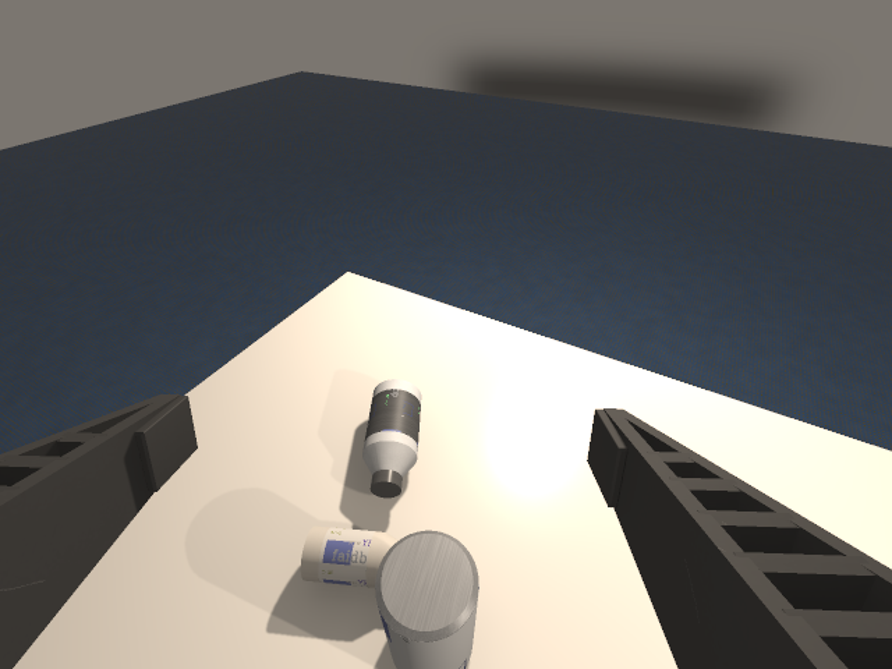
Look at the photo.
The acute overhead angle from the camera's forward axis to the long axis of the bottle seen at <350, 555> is 84°.
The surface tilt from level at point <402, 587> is 0°.
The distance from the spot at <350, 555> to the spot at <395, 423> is 130 millimeters.
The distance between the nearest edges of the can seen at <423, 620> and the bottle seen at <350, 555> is 7 millimeters.
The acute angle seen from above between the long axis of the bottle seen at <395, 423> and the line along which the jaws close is 89°.
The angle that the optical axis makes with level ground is 41°.
